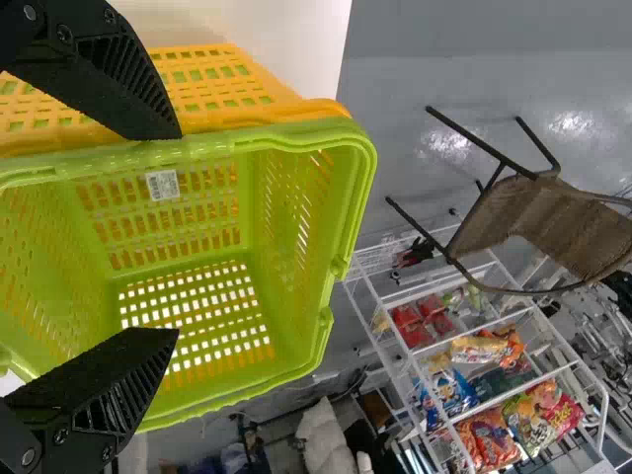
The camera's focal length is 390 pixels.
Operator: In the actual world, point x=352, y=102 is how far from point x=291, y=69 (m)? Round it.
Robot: 1.0m
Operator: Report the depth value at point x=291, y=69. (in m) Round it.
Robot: 0.4m
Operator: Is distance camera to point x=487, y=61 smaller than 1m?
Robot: No
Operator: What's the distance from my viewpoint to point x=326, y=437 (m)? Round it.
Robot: 3.1m
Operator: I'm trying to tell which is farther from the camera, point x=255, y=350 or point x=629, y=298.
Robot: Point x=629, y=298
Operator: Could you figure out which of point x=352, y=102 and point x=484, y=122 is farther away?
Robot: Point x=484, y=122
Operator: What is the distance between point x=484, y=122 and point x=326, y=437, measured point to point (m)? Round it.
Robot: 2.6m
